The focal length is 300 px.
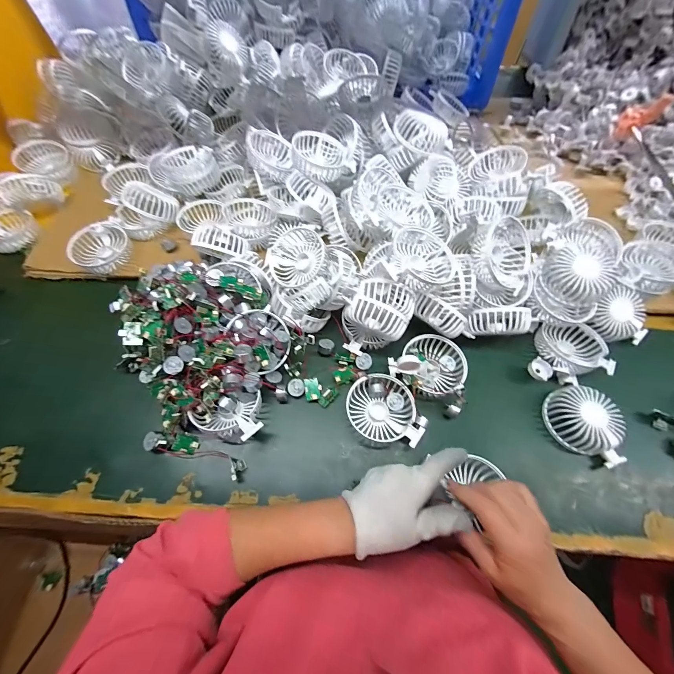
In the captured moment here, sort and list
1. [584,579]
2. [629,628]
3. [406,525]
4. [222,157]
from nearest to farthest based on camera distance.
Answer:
[406,525], [222,157], [629,628], [584,579]

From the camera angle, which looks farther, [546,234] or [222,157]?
[222,157]

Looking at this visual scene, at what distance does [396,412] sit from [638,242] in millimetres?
491

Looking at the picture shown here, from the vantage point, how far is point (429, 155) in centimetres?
48.5

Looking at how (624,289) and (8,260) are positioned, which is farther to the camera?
(8,260)

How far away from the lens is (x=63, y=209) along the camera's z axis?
1.942 ft

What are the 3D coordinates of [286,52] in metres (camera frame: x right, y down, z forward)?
(-0.098, -0.551, 0.578)

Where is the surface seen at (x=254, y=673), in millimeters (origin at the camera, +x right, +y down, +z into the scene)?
(-53, 215, 191)

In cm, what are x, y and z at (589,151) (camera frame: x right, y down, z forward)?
(55.7, -40.8, 65.8)

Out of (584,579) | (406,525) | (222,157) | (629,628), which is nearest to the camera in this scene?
(406,525)

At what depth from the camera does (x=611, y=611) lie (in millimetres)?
860

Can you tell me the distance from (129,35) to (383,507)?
944 mm

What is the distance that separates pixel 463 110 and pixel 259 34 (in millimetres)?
491

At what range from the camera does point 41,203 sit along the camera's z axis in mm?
554

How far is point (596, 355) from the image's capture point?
0.437 meters

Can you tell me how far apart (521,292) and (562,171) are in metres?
0.422

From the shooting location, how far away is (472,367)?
0.553 meters

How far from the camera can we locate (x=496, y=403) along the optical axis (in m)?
0.511

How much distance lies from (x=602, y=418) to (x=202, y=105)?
942 millimetres

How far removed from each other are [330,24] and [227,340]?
77.7 centimetres

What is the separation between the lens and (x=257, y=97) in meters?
0.564

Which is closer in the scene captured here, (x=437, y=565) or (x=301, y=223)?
(x=437, y=565)

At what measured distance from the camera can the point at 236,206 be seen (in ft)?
1.722
